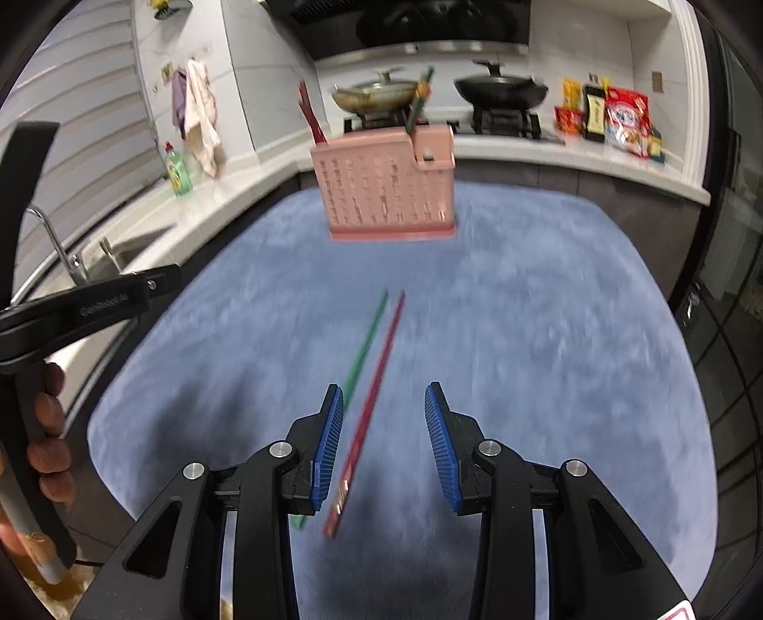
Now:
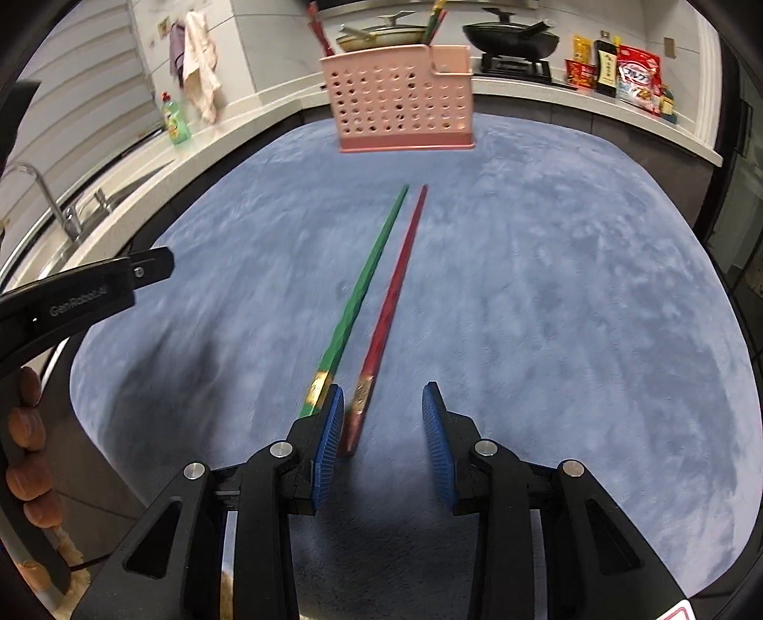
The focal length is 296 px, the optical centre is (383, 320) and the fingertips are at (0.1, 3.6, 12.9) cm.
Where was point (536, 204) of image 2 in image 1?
[504, 309]
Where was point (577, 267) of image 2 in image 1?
[532, 380]
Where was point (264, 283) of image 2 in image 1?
[263, 390]
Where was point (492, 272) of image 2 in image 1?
[454, 392]
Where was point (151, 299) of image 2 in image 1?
[165, 383]
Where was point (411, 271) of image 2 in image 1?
[383, 390]
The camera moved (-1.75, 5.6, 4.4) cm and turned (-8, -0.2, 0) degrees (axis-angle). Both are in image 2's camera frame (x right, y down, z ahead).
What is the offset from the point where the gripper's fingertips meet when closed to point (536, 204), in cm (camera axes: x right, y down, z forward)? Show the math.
Match in image 1: (504, 309)
Lens distortion: too large to triangulate
Depth ≈ 23.0 cm
Right of the camera ≈ 14.0 cm
Down from the camera ≈ -10.6 cm
Offset = (right, down, depth) - fingertips = (14.0, -10.6, 23.0) - (0.1, 3.6, 12.9) = (13.9, -14.2, 10.1) cm
Would the fingertips close on that exact spot? no
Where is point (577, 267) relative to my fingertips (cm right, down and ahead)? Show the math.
Match in image 1: (532, 380)
Lens distortion: too large to triangulate
Depth ≈ 17.7 cm
Right of the camera ≈ 13.9 cm
Down from the camera ≈ -3.8 cm
Offset = (right, down, depth) - fingertips = (13.9, -3.8, 17.7) - (0.1, 3.6, 12.9) = (13.8, -7.4, 4.8) cm
Would the fingertips close on that exact spot? no
